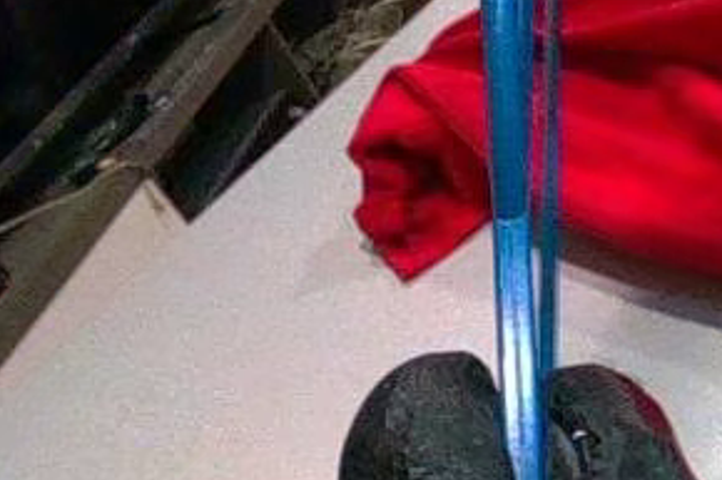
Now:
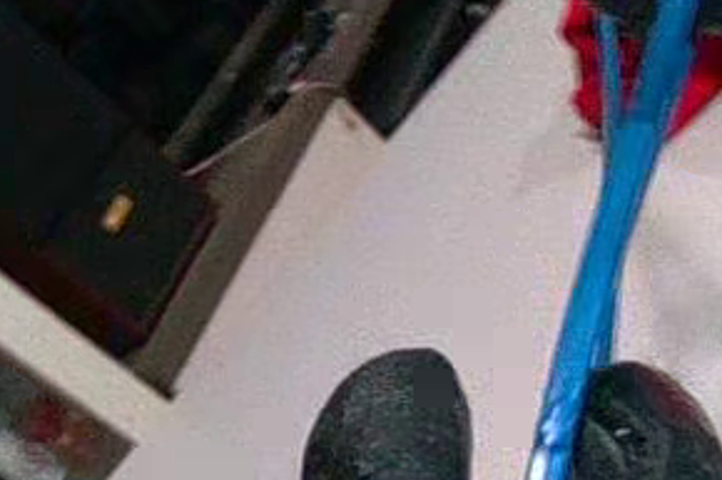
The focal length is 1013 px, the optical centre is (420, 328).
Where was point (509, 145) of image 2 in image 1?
[295, 248]
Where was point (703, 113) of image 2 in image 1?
[466, 242]
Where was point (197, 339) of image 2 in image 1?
out of view
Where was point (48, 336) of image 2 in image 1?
out of view
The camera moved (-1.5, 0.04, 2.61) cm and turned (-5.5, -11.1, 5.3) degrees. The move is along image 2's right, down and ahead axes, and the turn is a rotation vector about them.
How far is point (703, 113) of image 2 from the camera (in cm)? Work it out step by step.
Match in image 1: (466, 242)
Lens distortion: small
Without the rotation = (466, 242) rotated by (5.5, 11.1, -5.3) degrees = (656, 126)
Shift in x = 656 - 703 = -47 px
Pixels from centre = 656 - 420 = 236 px
Depth = (focal length * move right - pixels from centre * move ahead) / shift = (1013 * (-1.5) - 236 * 2.61) / (-47) = (-1519.5 - 615.96) / (-47) = -2135.46 / (-47) = 45.4 cm
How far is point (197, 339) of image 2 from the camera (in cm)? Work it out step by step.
Match in image 1: out of view, so can't triangulate
Depth by eye ~ 120.1 cm
